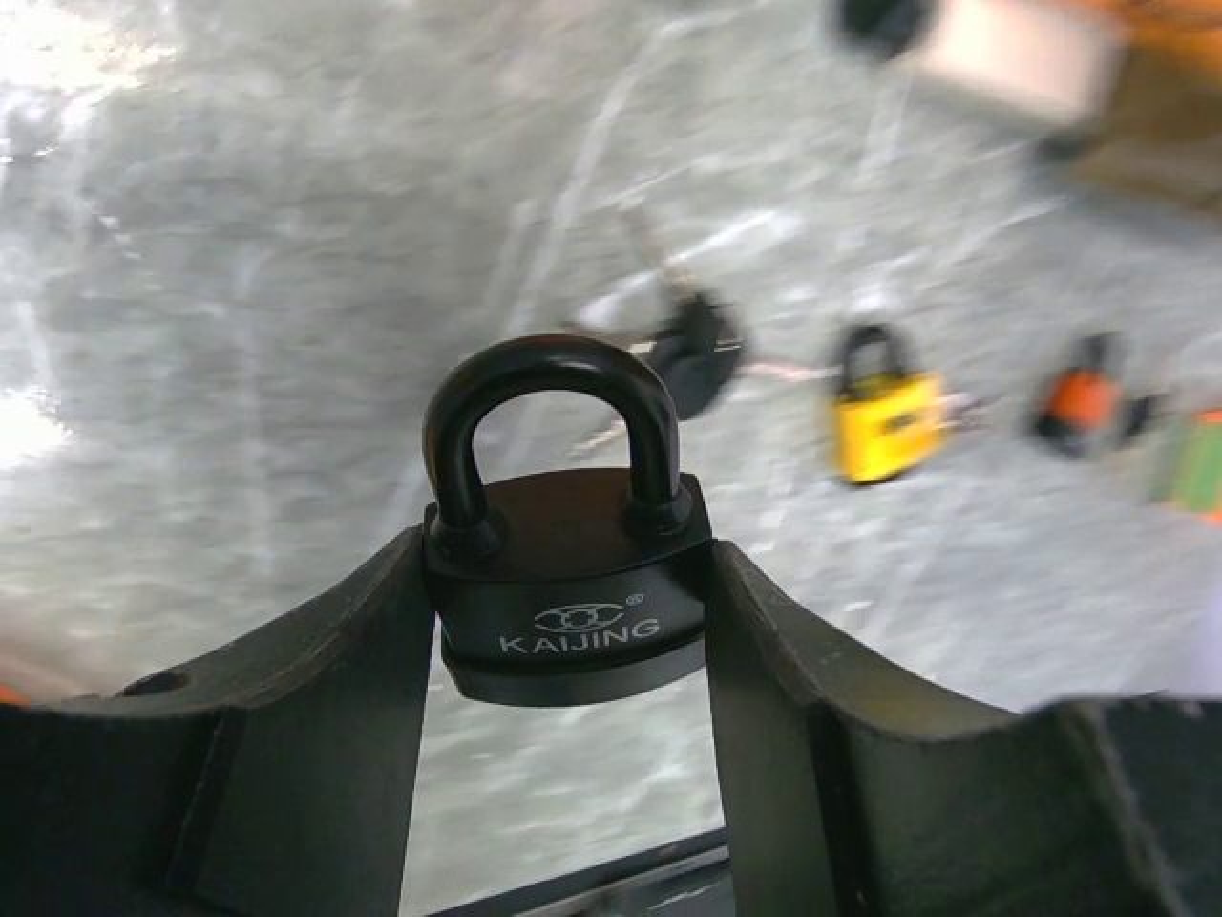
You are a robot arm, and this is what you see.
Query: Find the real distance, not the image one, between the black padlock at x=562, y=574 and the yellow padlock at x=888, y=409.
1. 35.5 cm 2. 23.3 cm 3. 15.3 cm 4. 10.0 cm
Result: 2
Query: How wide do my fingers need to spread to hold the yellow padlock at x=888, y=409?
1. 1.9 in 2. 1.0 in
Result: 1
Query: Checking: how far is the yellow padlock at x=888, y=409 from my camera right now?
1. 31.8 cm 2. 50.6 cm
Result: 1
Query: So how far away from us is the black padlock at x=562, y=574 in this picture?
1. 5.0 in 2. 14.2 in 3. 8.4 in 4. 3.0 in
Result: 1
